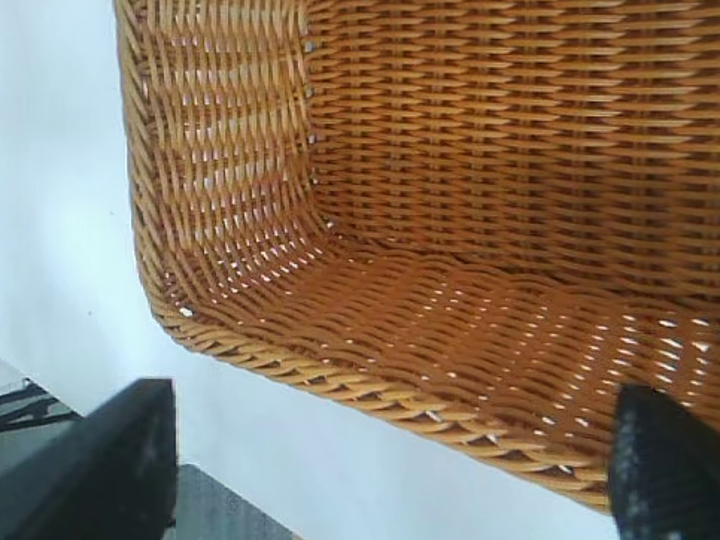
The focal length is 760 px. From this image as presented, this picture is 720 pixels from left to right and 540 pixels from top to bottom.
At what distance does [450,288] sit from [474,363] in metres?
0.052

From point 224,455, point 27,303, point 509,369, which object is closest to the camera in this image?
point 509,369

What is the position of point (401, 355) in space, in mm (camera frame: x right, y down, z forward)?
(15, 31, 274)

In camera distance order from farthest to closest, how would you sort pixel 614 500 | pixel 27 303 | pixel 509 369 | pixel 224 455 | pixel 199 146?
pixel 27 303 → pixel 224 455 → pixel 199 146 → pixel 509 369 → pixel 614 500

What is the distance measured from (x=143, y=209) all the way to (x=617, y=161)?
194 mm

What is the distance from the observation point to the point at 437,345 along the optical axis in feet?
0.901

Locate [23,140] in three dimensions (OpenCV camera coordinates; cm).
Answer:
(-25.3, -9.7, 58.8)

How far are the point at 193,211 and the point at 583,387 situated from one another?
18.5cm

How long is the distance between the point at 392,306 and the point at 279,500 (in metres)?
0.197

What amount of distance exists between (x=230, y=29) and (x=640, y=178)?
18.3 centimetres

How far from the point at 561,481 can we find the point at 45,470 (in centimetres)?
15.0

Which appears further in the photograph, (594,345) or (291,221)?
(291,221)

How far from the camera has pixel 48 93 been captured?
548 mm

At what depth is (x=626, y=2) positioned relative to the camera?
0.819 ft

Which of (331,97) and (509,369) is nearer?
(509,369)

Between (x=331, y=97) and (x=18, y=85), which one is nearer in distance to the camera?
(x=331, y=97)

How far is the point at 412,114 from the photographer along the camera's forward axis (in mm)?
318

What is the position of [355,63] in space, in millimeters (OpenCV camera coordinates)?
(-2, -90, 331)

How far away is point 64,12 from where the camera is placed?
512 millimetres

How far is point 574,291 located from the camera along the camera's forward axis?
28.3cm

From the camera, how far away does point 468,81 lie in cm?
29.7

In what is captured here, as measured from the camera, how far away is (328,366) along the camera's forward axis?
27.6cm

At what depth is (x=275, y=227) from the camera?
0.360 meters
